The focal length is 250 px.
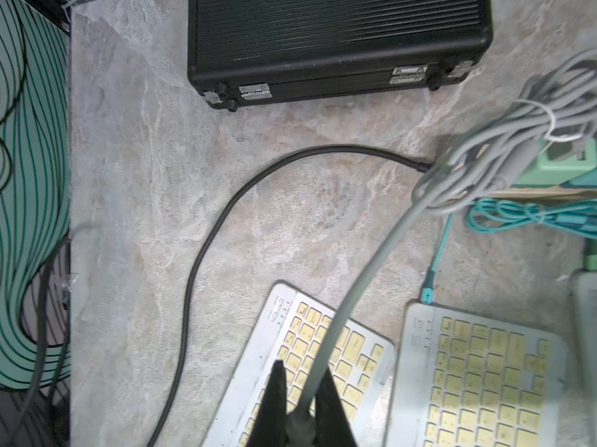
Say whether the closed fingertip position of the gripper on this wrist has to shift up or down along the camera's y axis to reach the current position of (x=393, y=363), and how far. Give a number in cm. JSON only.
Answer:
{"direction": "down", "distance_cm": 8.9}

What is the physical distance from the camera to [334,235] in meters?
0.29

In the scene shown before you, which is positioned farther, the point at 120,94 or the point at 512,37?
the point at 120,94

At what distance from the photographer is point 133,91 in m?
0.36

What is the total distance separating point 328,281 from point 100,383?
1.048 ft

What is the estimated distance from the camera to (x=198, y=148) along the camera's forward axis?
33.1 cm

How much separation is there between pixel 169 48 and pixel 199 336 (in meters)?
0.36

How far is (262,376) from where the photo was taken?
286mm

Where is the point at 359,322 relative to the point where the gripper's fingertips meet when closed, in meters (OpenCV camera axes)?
(0.067, 0.051, 0.184)

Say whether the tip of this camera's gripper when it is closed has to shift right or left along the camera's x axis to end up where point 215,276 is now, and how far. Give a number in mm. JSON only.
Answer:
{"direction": "left", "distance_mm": 104}

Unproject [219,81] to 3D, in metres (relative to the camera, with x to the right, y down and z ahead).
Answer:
(-0.084, -0.142, 0.271)

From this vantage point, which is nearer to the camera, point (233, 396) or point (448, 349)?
point (448, 349)

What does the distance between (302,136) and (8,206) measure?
390mm

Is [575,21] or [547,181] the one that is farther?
[575,21]

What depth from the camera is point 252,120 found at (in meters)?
0.32

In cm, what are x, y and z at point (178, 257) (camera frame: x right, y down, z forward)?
(-15.3, 4.1, 32.0)

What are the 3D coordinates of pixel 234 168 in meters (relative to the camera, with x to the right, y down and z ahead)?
(-0.081, -0.065, 0.320)

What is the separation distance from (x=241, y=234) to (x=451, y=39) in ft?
0.92

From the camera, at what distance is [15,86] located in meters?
0.35

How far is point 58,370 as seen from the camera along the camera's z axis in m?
0.34

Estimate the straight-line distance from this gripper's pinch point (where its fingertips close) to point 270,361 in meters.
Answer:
0.22

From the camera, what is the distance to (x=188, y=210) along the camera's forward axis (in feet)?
1.06

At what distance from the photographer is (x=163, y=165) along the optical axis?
0.34 m

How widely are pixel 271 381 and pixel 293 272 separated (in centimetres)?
21.4

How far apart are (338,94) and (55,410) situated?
532 millimetres

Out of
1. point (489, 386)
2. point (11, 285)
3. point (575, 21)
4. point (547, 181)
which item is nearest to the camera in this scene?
point (547, 181)

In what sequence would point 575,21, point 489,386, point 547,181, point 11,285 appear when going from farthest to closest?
1. point 11,285
2. point 575,21
3. point 489,386
4. point 547,181
